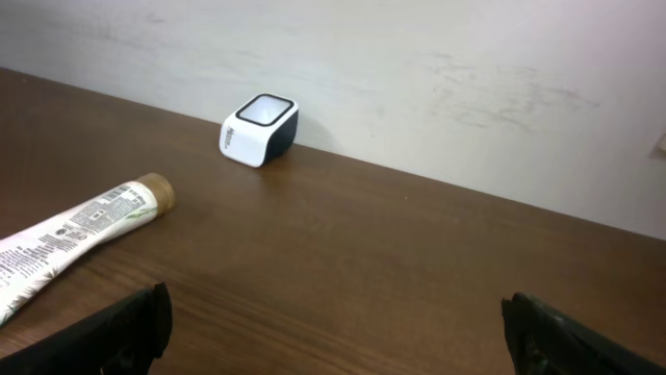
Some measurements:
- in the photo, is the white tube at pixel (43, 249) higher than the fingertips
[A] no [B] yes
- B
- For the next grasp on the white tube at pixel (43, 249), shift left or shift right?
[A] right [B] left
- B
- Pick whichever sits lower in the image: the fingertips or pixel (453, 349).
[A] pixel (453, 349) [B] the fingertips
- A
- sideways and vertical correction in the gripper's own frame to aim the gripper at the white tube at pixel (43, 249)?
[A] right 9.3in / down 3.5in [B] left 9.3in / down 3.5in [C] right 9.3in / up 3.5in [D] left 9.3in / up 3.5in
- B
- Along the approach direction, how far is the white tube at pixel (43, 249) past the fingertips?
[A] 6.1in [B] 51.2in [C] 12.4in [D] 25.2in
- A
